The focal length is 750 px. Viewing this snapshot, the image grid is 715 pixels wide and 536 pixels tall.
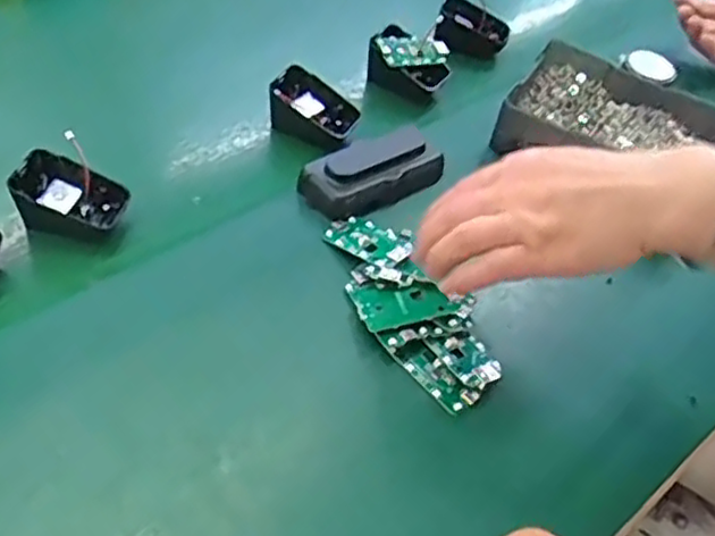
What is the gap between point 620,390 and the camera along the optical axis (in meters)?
0.471

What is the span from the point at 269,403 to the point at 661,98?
418 millimetres

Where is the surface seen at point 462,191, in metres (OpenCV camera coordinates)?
(0.057, -0.042, 0.411)

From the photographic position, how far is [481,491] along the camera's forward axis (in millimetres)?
425

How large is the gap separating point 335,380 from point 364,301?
0.188ft

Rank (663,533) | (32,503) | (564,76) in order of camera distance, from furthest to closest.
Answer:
(663,533)
(564,76)
(32,503)

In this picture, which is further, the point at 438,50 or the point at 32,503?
the point at 438,50

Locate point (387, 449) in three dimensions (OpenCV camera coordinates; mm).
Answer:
(17, 101, 419)

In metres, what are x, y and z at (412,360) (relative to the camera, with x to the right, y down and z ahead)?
(0.033, 0.055, 0.448)

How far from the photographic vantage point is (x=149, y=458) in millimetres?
382

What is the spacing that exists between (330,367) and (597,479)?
0.553ft

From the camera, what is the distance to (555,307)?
48.5cm

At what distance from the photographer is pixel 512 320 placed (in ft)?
1.580

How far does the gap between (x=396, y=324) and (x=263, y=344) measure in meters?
0.080

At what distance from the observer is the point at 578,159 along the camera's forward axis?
1.297ft

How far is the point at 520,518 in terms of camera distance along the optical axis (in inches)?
16.73

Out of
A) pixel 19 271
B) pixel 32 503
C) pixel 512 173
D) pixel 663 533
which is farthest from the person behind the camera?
pixel 663 533

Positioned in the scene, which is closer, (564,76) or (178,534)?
(178,534)

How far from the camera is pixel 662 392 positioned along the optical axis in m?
0.468

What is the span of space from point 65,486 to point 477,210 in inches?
9.93

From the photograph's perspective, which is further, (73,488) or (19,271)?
(19,271)

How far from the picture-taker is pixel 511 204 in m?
0.393

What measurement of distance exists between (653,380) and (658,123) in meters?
0.244
